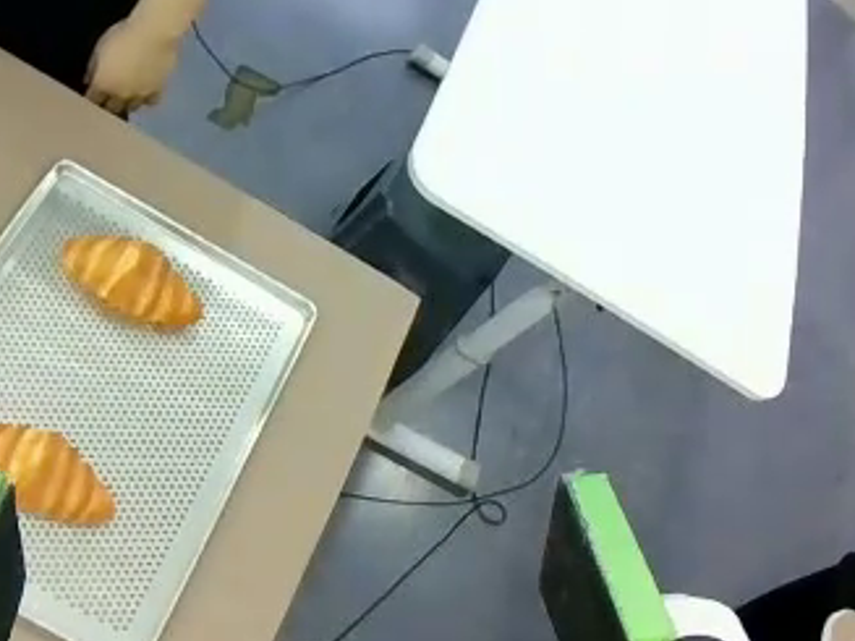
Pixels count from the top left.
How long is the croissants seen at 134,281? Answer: 12.8 centimeters.
